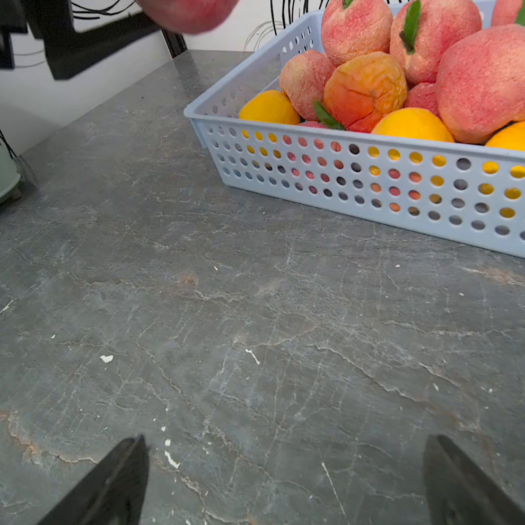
- Which way, and how far, should the hand shift sideways to be centered on the pink peach at <449, 14>? Roughly is fine. Tell me briefly.
- 13 cm to the right.
- How far must the end effector move forward until its tips are level with the pink peach at <449, 14>? Roughly is fine. Tell me briefly.
- 27 cm ahead.
